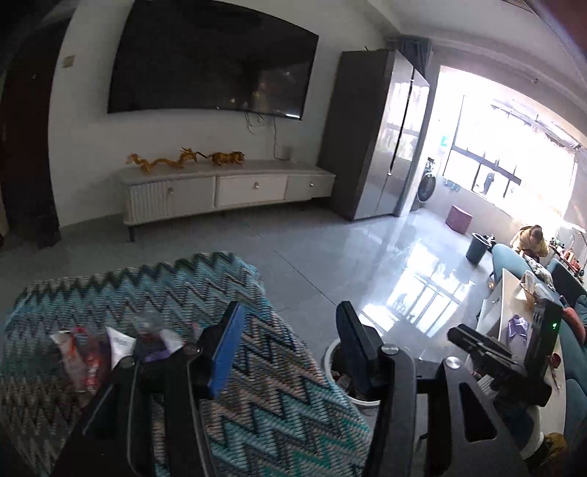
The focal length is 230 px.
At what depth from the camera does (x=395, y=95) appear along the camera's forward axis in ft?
4.967

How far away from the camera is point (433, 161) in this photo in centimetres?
280.6

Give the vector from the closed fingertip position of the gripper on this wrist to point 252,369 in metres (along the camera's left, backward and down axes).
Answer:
(0.057, -0.165, 0.145)

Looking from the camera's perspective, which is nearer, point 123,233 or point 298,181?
point 123,233

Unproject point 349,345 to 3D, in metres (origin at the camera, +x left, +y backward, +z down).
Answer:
(-0.026, -0.089, 0.043)

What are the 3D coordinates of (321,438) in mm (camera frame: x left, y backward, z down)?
(-41, -216, 252)

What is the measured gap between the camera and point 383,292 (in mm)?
1283

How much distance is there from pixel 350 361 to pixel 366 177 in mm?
2008

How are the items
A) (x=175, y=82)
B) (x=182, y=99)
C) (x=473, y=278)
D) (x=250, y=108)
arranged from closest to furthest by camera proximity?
(x=175, y=82)
(x=182, y=99)
(x=250, y=108)
(x=473, y=278)

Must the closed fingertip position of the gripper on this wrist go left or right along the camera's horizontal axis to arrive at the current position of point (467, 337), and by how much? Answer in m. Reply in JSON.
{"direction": "right", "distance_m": 0.235}

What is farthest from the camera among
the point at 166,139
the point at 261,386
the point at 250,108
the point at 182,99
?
the point at 250,108

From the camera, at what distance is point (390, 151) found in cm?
187.9

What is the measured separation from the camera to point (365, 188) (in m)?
1.934

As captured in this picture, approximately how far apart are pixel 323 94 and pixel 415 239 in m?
1.747

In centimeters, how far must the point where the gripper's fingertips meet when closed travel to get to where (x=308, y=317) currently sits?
92.9

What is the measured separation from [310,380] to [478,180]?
4166 mm

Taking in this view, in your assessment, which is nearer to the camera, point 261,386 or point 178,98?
point 261,386

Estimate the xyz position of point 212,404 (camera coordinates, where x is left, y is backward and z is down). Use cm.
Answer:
(10.4, -23.4, 20.9)

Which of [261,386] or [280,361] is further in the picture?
[280,361]

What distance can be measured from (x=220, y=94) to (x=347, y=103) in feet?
3.897

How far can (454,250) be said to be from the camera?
2166 mm

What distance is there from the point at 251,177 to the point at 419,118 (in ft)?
6.582

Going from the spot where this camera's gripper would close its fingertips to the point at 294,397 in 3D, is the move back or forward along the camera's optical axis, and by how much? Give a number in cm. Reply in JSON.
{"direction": "forward", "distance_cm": 13.7}

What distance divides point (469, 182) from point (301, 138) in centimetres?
307.3

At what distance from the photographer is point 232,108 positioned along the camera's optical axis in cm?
139.4

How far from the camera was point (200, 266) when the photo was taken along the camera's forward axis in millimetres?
460

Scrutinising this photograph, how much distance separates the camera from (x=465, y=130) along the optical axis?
2.581 meters
